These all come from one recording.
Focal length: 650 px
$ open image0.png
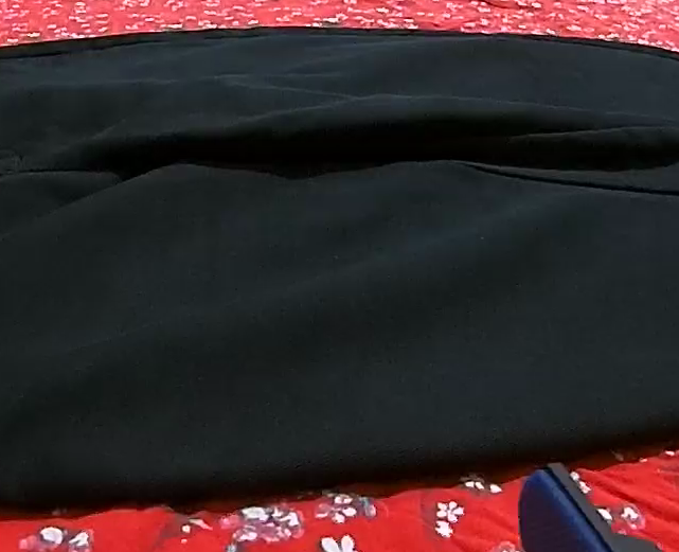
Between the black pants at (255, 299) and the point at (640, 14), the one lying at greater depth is the point at (640, 14).
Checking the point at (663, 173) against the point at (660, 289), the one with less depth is the point at (660, 289).
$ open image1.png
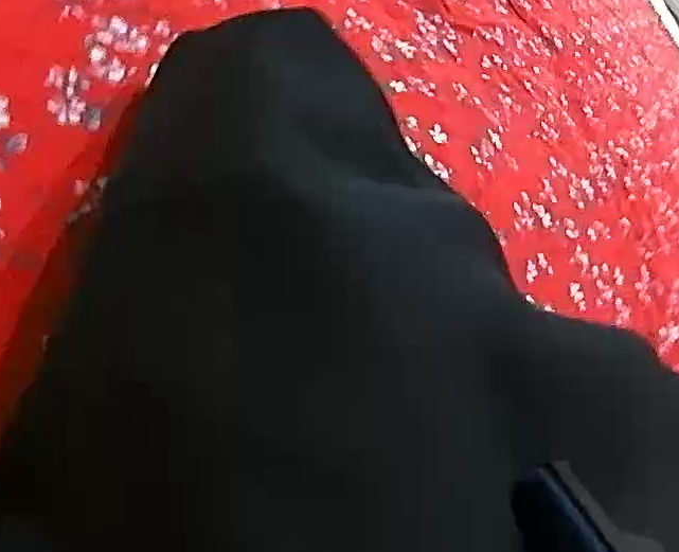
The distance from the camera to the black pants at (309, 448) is 4 in.
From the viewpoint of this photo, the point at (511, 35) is 16 in away.
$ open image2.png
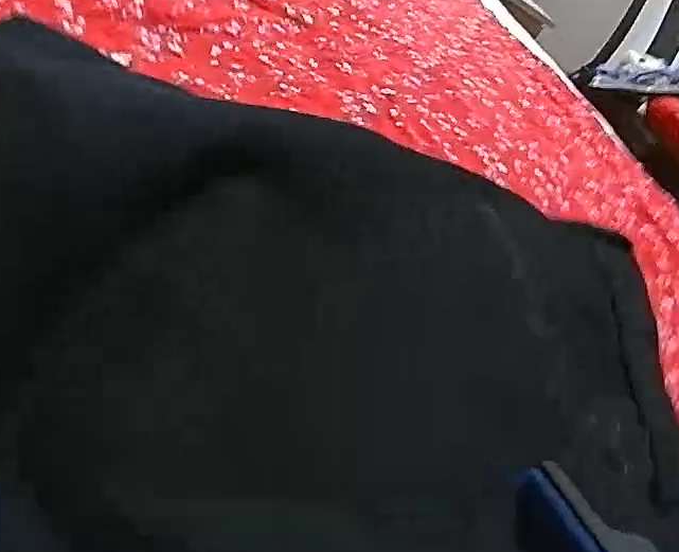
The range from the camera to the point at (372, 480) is 6 in.
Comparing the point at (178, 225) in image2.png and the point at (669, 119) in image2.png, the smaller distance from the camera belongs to the point at (178, 225) in image2.png.
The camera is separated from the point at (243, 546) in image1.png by 4 in.
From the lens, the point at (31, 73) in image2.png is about 6 in away.
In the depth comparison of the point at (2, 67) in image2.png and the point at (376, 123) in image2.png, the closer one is the point at (2, 67) in image2.png.
